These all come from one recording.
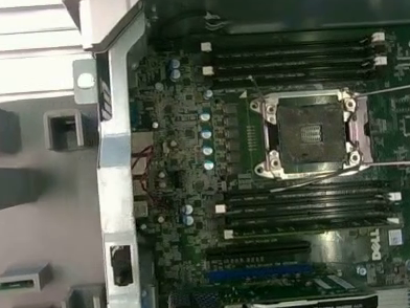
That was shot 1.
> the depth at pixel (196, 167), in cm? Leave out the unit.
35.9
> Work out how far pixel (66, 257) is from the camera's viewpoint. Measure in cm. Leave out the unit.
35.6
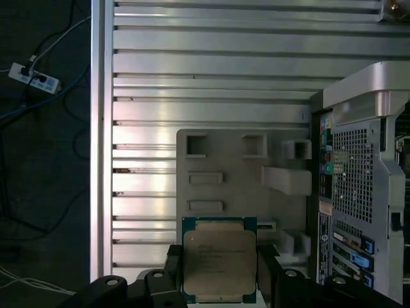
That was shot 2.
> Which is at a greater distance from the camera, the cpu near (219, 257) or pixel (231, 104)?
pixel (231, 104)
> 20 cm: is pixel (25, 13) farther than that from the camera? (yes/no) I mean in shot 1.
yes
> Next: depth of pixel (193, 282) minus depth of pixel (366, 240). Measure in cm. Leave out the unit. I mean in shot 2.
-14.5
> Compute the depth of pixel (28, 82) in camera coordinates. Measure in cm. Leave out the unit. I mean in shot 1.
36.3
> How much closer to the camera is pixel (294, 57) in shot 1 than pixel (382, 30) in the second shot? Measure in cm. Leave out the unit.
6.3
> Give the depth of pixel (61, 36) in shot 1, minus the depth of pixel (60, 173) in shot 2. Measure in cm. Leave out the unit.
-85.8
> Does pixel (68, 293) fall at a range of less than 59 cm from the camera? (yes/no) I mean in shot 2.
no
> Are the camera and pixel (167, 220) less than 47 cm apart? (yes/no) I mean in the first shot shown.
yes
